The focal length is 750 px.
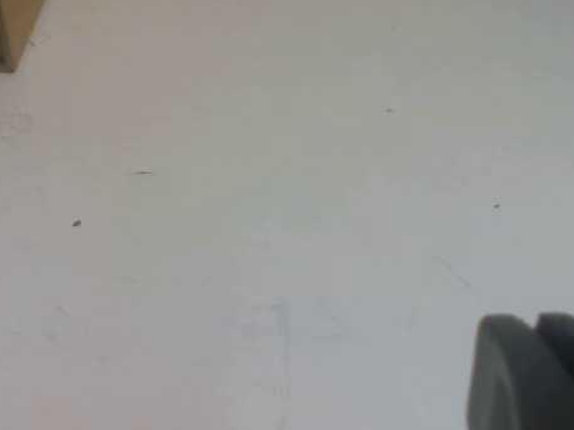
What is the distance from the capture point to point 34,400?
0.26 metres

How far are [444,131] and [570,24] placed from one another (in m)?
0.17

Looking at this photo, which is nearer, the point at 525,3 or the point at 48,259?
the point at 48,259

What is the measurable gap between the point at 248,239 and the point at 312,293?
0.04m

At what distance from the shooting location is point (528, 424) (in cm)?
7.9

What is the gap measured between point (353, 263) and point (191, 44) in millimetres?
214

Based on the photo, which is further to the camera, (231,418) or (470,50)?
(470,50)

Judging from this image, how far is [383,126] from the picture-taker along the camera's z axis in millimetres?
410

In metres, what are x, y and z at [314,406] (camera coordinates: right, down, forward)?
(0.010, 0.068, 0.269)

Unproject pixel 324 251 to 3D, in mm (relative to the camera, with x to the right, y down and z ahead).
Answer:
(16, 16, 332)

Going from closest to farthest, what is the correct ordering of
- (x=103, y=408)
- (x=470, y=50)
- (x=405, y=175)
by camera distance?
(x=103, y=408) → (x=405, y=175) → (x=470, y=50)

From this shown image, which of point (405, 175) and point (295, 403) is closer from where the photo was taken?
point (295, 403)

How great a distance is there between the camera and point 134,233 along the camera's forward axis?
33.5 centimetres

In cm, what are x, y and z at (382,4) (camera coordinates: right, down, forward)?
(6.5, -14.5, 52.8)

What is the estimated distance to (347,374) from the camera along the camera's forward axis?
28.1 cm

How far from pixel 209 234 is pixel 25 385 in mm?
105

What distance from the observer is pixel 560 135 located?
41.1 centimetres

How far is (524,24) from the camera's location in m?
0.51

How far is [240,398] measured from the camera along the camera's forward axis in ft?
0.89

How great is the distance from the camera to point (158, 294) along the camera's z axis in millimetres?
306

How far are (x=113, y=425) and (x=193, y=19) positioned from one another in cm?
31.6

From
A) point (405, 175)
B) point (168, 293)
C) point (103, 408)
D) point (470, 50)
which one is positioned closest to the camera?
point (103, 408)
